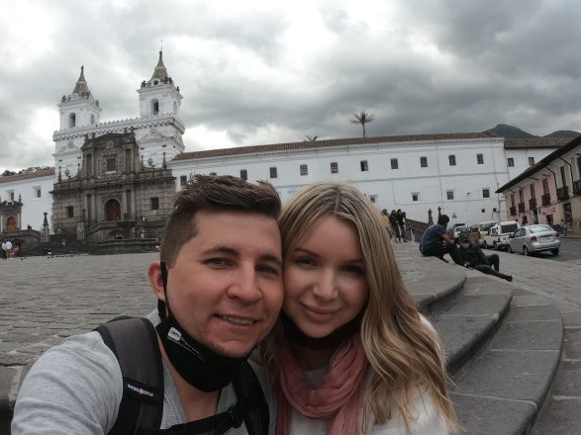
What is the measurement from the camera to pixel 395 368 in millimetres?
1335

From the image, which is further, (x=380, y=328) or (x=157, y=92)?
(x=157, y=92)

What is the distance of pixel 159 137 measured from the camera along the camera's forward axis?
4669cm

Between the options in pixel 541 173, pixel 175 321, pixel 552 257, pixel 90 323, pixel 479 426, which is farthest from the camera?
pixel 541 173

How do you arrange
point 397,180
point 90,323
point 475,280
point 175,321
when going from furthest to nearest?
point 397,180 > point 475,280 > point 90,323 > point 175,321

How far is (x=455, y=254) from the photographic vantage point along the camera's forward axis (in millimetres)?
10233

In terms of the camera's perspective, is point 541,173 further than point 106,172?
No

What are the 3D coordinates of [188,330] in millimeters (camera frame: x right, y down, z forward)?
(-279, 310, 1221)

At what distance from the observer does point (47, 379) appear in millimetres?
976

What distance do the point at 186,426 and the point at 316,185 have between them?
853 millimetres

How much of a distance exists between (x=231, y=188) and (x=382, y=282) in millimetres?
566

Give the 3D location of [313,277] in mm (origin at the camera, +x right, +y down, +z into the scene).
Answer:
(69, 190, 1427)

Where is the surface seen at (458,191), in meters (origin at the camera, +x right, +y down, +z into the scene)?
(16.53, -2.51, 45.81)

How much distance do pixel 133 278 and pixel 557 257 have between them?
14621 mm

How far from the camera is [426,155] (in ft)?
151

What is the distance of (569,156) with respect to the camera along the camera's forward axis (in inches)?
1326

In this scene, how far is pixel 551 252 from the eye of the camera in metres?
17.5

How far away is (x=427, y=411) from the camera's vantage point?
130 cm

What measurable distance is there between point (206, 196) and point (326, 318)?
533mm

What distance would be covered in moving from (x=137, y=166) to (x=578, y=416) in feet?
154

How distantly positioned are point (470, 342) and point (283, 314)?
2331 mm

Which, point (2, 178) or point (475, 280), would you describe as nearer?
point (475, 280)

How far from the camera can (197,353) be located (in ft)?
3.94
